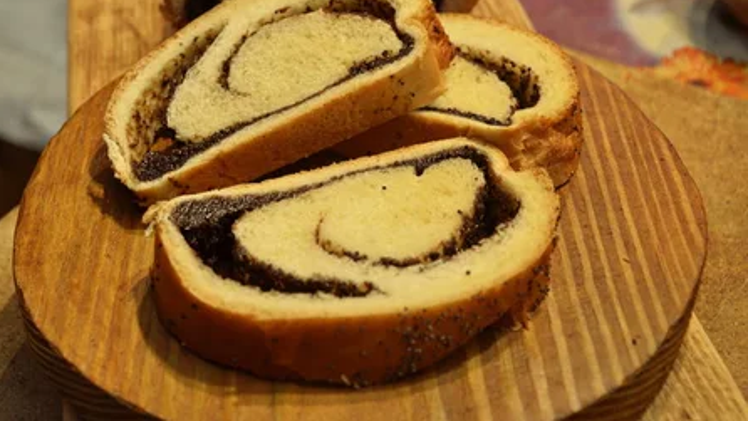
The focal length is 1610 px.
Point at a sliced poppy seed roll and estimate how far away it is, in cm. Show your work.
Location: (356, 264)
Endpoints: (155, 297), (554, 230)
Size in pixels = √((554 - 155)² + (297 - 230)²) = 405 px
Real size ≈ 12.0 cm
Distance from the camera = focal length × real size / size in pixels = 1610 × 12.0 / 405 = 47.7 cm
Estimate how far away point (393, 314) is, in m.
0.457
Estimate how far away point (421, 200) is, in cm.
49.7
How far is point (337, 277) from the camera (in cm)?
47.1
